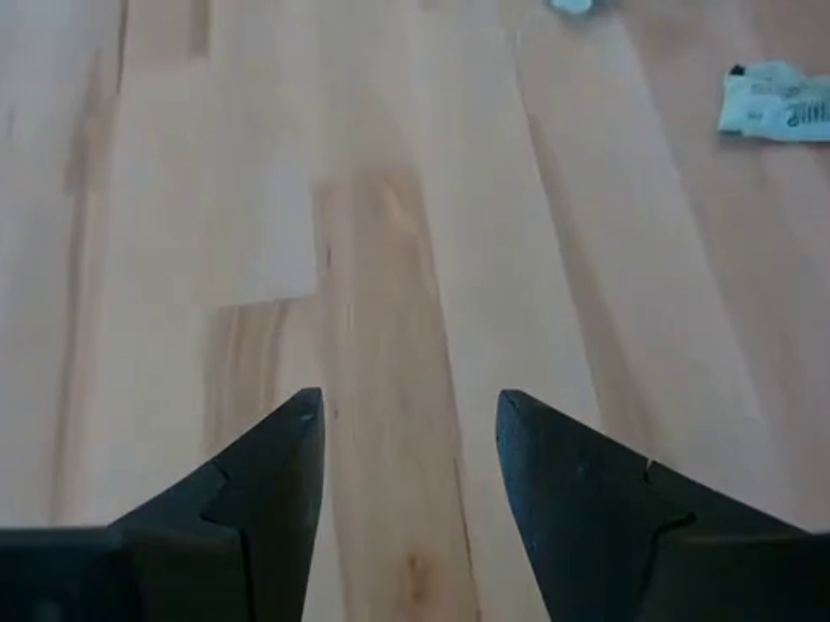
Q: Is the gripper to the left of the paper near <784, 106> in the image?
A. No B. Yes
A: B. Yes
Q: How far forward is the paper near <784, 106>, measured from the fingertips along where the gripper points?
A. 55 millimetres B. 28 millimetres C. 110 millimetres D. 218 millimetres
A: C. 110 millimetres
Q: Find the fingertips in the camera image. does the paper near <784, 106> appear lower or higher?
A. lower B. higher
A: B. higher
